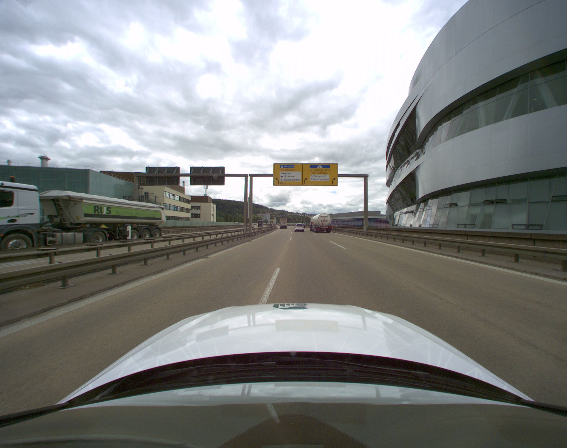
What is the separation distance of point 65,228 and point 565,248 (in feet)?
68.2

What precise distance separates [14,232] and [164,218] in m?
10.5

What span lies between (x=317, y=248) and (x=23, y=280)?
11.4m

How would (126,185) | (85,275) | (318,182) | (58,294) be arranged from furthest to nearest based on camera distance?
(126,185)
(318,182)
(85,275)
(58,294)

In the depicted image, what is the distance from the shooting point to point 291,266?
7.58 meters

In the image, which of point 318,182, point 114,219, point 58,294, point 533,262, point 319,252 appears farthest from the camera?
point 318,182

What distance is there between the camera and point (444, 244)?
12637 mm

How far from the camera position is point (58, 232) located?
1114cm

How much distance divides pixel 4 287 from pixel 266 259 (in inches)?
273

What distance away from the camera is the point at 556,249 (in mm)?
6027

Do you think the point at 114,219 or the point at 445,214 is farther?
the point at 445,214

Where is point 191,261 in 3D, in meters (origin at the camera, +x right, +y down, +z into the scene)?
(-4.13, 1.64, 9.08)

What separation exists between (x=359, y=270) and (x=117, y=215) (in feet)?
53.2

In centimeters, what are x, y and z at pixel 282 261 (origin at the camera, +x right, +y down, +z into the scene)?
(-19, 155, 866)

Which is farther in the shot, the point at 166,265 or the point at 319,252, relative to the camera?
the point at 319,252

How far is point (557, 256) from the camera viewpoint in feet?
19.7

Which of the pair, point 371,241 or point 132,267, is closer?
point 132,267

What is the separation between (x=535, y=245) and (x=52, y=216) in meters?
21.2

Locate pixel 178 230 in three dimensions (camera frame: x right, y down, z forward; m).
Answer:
(-19.57, 1.46, 38.10)

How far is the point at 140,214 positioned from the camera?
55.1ft

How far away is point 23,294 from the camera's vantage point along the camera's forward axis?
14.5 ft

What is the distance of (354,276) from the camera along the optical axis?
6.10 metres

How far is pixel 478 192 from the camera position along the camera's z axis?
109ft
